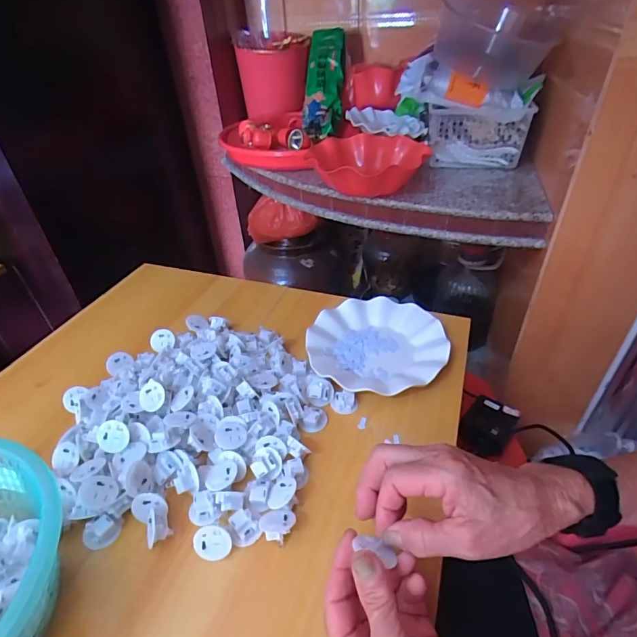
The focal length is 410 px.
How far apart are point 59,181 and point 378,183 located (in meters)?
0.778

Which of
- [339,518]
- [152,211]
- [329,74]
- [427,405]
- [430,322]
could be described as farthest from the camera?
[152,211]

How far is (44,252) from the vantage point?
798 millimetres

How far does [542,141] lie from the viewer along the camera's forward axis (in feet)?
2.628

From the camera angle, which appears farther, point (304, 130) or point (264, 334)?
point (304, 130)

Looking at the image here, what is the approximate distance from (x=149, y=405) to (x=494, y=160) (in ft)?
2.552

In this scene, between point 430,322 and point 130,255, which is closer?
point 430,322

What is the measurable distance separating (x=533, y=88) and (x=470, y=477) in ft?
2.831

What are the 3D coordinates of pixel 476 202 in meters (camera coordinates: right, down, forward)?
(0.278, -0.205, 0.728)

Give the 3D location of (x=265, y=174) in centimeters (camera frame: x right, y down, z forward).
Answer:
(-12.0, -32.2, 92.8)

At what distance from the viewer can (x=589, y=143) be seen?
57.0cm

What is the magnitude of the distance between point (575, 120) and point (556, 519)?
782mm

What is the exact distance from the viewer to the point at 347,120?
94.6 cm

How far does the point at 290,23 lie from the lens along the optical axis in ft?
3.766

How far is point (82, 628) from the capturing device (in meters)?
0.336

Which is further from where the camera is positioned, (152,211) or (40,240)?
(152,211)

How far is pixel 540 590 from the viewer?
373 millimetres

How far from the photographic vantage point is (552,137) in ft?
2.603

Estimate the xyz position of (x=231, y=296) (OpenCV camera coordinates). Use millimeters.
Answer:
(-150, -38, 712)

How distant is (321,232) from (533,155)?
1.766ft

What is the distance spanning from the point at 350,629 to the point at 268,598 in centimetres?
9.0

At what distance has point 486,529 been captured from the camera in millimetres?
268

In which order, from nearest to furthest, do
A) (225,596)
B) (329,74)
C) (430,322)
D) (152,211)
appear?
1. (225,596)
2. (430,322)
3. (329,74)
4. (152,211)
